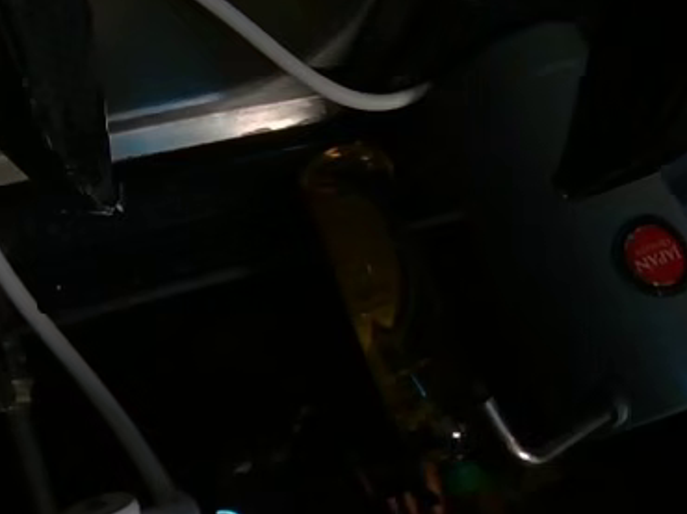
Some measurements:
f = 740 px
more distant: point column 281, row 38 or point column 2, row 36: Point column 281, row 38
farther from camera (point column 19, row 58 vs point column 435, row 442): Point column 435, row 442
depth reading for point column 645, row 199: 44.7 cm
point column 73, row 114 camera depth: 8.6 cm
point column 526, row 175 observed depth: 45.3 cm
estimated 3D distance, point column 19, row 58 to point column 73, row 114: 1.4 cm
